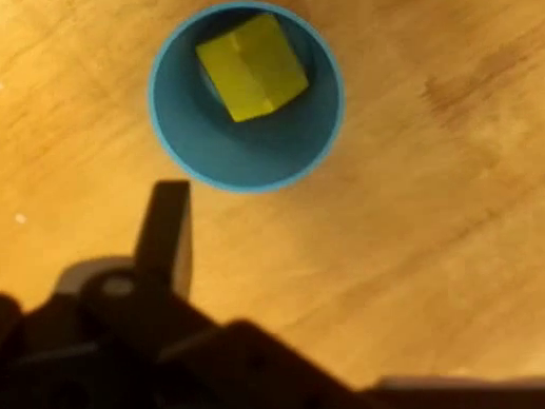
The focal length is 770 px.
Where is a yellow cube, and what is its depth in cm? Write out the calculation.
Location: (254, 70)
Endpoints: (232, 29), (275, 111)
Apparent size = √((275 − 232)² + (111 − 29)²) = 93 px
Real size ≈ 4.3 cm
Distance from the camera = focal length × real size / apparent size = 770 × 4.3 / 93 = 35.6 cm
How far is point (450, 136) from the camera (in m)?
0.411
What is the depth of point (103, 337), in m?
0.107
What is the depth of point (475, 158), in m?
0.415
